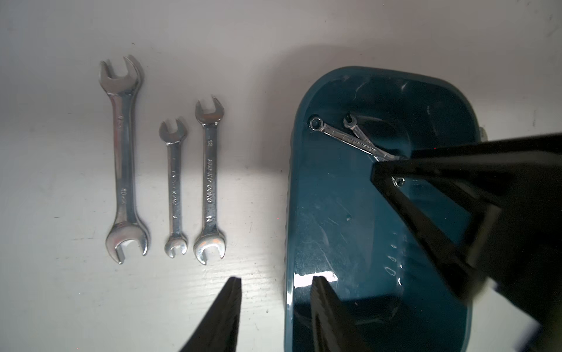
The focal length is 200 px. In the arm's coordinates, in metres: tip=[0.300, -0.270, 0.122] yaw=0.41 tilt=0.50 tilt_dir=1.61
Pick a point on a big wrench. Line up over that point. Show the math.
Big wrench: pixel (211, 238)
Going straight down, the gripper lands at: (258, 224)
Error right in the picture ≈ -0.045 m
Error up in the picture ≈ -0.009 m
Picture right, in the arm's axes = (cos(yaw), sin(yaw)) = (cos(0.41), sin(0.41)) = (0.917, 0.399)
Picture up, in the arm's axes = (-sin(yaw), cos(yaw)) = (-0.399, 0.917)
Move = error right × picture right + error up × picture up = -0.045 × (0.917, 0.399) + (-0.009) × (-0.399, 0.917) = (-0.038, -0.026) m
Target = tip + move = (0.300, -0.270) + (-0.038, -0.026) = (0.262, -0.296) m
Distance to move = √((-0.038)² + (-0.026)²) = 0.046 m
Lined up to begin with (within 0.02 m)? 0.046 ≥ 0.02, so no
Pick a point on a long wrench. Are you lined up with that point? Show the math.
Long wrench: pixel (317, 125)
Going straight down, the gripper lands at: (258, 224)
Error right in the picture ≈ 0.062 m
Error up in the picture ≈ 0.096 m
Picture right, in the arm's axes = (cos(yaw), sin(yaw)) = (cos(0.41), sin(0.41)) = (0.917, 0.399)
Picture up, in the arm's axes = (-sin(yaw), cos(yaw)) = (-0.399, 0.917)
Move = error right × picture right + error up × picture up = 0.062 × (0.917, 0.399) + 0.096 × (-0.399, 0.917) = (0.019, 0.113) m
Target = tip + move = (0.300, -0.270) + (0.019, 0.113) = (0.319, -0.157) m
Distance to move = √(0.019² + 0.113²) = 0.115 m
Lined up (within 0.02 m)? 0.115 ≥ 0.02, so no
